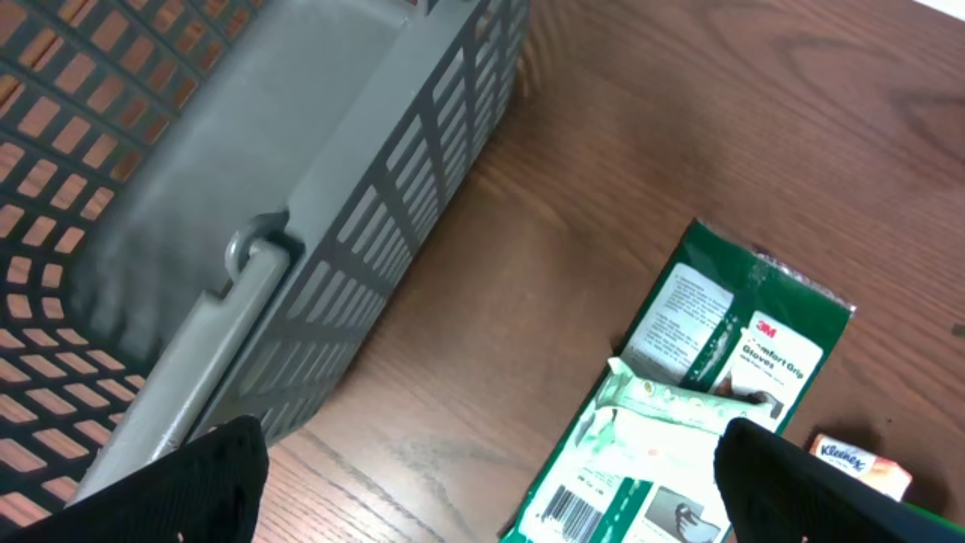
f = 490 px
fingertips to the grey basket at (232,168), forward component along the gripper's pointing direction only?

332 mm

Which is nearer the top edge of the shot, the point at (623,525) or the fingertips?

the fingertips

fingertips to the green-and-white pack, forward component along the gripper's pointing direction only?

252 mm

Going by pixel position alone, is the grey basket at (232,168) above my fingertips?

yes

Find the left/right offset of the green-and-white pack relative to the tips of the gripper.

197 mm right

